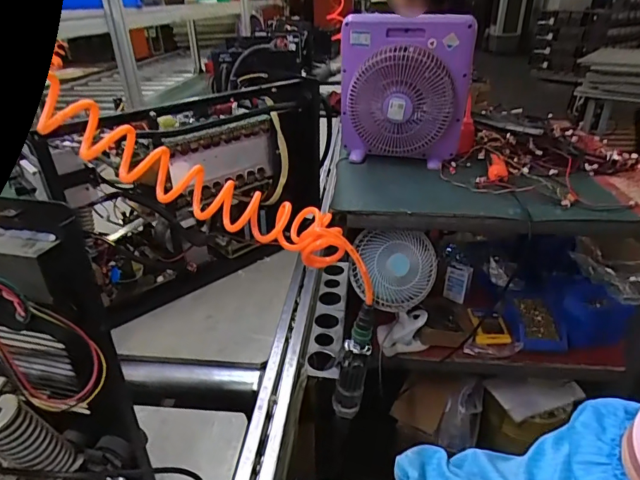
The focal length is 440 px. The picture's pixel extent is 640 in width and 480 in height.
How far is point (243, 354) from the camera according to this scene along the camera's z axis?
2.027 feet

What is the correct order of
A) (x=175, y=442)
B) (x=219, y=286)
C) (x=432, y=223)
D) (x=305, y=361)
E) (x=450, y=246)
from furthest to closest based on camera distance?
1. (x=450, y=246)
2. (x=432, y=223)
3. (x=219, y=286)
4. (x=305, y=361)
5. (x=175, y=442)

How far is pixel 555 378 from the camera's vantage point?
115.2 cm

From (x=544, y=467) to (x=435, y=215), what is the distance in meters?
0.622

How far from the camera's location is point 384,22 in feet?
3.385

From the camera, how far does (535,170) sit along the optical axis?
3.595ft

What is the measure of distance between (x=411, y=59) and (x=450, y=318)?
0.673 metres

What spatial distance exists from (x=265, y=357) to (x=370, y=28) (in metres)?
0.792

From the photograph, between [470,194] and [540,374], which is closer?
[470,194]

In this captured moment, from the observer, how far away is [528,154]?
114.1 cm

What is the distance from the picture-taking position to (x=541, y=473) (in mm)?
349

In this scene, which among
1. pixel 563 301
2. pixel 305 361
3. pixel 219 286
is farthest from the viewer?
pixel 563 301

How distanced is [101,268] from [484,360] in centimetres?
90.7

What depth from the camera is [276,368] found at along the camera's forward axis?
58.3cm

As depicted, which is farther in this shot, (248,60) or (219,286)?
(248,60)

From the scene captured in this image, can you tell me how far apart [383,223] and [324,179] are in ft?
0.832

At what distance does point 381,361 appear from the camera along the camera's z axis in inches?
44.79

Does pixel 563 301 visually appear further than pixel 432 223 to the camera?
Yes

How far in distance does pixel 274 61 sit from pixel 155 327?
690 mm

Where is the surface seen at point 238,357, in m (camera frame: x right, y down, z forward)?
(-0.112, 0.163, 0.612)

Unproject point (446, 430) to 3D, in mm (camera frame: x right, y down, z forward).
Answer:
(317, 477, 1109)

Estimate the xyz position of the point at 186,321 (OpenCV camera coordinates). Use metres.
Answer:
(-0.202, 0.123, 0.668)

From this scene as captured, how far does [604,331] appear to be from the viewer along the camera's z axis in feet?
3.649
